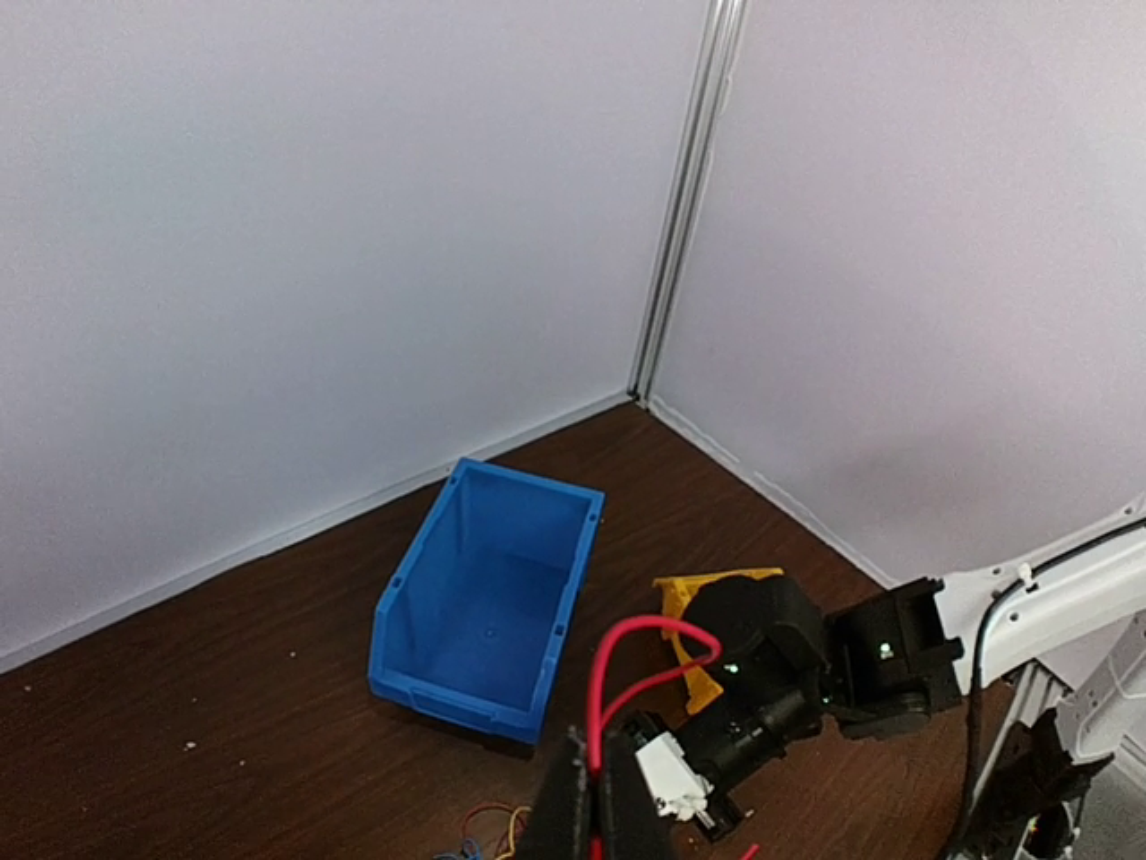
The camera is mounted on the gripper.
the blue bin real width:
0.149m
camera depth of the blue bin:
0.597m
